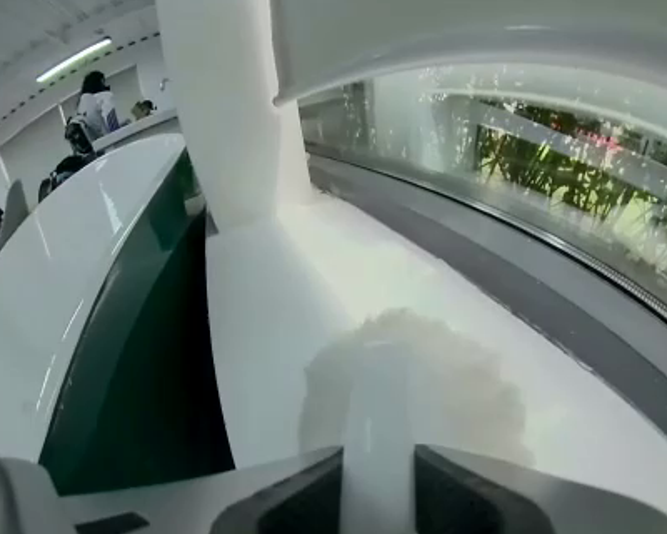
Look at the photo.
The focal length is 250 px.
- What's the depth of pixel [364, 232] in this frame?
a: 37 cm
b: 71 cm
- a
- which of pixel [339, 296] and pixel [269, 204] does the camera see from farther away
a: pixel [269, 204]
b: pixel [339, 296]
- a
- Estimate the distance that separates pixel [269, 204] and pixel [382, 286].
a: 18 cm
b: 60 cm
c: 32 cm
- c
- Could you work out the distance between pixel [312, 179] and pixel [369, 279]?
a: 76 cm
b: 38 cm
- b
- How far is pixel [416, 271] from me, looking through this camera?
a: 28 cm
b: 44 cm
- a
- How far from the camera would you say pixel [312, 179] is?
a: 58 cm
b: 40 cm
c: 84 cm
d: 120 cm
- a
